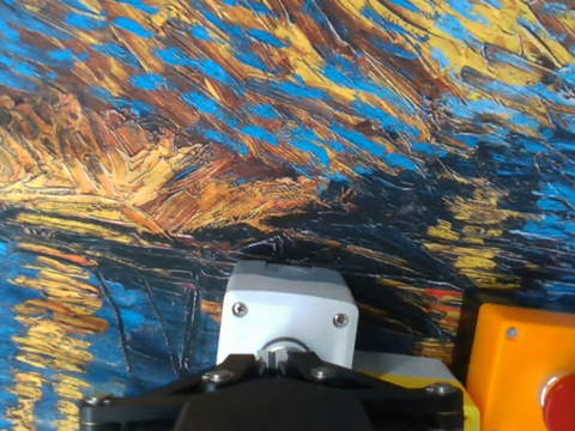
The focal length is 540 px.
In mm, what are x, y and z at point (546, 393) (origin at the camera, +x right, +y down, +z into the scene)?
(133, 91, 282)

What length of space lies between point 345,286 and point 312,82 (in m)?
0.126

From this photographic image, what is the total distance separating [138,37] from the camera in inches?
12.79

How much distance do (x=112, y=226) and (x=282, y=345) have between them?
139mm

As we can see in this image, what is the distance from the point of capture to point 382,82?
1.086 ft

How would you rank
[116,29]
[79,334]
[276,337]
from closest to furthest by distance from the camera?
[276,337]
[116,29]
[79,334]

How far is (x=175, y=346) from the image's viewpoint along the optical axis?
13.81 inches

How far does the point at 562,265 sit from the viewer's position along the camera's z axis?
347mm

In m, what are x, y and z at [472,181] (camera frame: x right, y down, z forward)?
(0.116, -0.021, 0.340)

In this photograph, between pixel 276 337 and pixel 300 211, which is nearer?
pixel 276 337

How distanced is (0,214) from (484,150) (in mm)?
304

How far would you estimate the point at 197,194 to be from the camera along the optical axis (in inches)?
13.30

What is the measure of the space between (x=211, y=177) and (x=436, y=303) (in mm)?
165

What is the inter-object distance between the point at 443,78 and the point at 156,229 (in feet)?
0.658

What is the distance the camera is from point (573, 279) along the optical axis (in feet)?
1.145

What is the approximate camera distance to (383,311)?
35.0 cm

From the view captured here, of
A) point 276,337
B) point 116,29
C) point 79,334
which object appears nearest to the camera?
point 276,337

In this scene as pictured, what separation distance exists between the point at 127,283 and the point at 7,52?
0.517 feet

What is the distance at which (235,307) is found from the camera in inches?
10.88

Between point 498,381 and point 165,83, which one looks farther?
point 165,83

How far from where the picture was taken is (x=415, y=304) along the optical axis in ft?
1.147

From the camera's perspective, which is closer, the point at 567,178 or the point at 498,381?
the point at 498,381

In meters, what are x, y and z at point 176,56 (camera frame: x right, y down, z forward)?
(-0.067, -0.096, 0.327)
